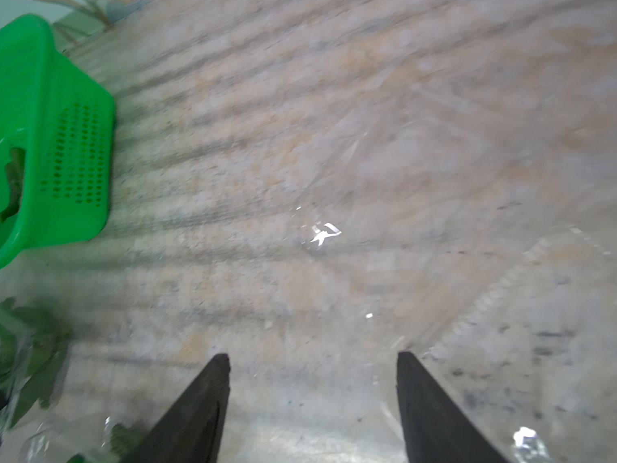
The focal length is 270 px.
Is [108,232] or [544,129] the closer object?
[544,129]

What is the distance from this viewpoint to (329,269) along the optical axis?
0.792ft

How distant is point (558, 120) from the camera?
187 mm

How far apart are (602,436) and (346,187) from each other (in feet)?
0.726

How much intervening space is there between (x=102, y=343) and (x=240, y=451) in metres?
0.217

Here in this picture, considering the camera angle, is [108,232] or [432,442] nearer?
[432,442]

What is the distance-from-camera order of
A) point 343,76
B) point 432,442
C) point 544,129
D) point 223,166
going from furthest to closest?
1. point 223,166
2. point 343,76
3. point 544,129
4. point 432,442

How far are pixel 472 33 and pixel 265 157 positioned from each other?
207mm

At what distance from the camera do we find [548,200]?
7.31 inches

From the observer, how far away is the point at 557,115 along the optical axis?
0.615 feet

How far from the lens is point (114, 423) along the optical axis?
0.321 metres

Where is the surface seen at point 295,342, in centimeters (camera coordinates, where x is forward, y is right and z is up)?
(24.7, -1.2, -9.1)

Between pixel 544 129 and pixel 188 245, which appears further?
pixel 188 245

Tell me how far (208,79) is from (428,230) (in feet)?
0.960

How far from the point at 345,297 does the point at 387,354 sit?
0.169 ft

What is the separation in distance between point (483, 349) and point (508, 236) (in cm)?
7.7

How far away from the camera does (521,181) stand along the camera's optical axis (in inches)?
7.57

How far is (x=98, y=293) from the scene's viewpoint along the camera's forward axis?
0.355 metres

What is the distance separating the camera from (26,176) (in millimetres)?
265

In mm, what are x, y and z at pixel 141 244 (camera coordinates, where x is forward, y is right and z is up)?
(335, -204, -14)

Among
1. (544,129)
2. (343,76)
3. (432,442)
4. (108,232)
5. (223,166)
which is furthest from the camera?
(108,232)

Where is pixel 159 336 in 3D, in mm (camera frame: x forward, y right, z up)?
(309, -165, -107)

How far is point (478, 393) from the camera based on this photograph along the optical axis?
192mm
